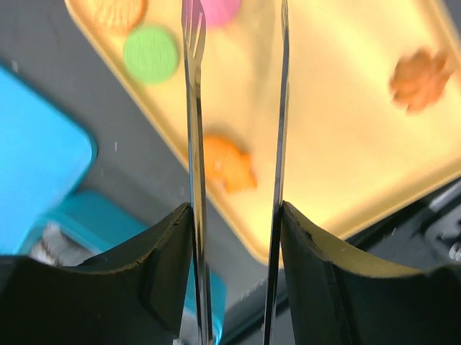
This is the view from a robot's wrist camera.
**Question:** After a left-right flip of the image, is the blue lid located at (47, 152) to the left or right of the orange cookie located at (227, 165)?
**Answer:** right

**Question:** Suppose I mirror this picture across its vertical axis. Would the blue lid then appear on the left or right?
**Answer:** right

**Question:** If the camera rolled a half turn around its lens axis, which side of the image would the yellow tray located at (364, 158) be on, right or left?
**Answer:** left

